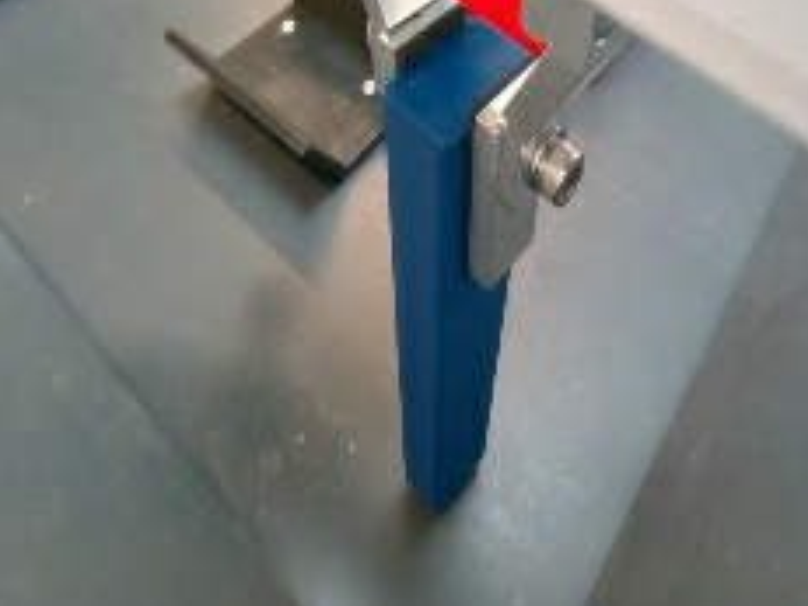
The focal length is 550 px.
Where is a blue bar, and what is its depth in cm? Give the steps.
Location: (449, 327)
Opposite edges: (419, 494), (460, 33)
Apparent size = √((460 − 419)² + (494 − 33)²) = 463 px
Actual size ≈ 14.6 cm
Depth = focal length × actual size ÷ apparent size = 550 × 14.6 ÷ 463 = 17.3 cm
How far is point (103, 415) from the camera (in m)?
0.23
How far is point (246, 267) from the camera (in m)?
0.30
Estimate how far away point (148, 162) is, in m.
0.33
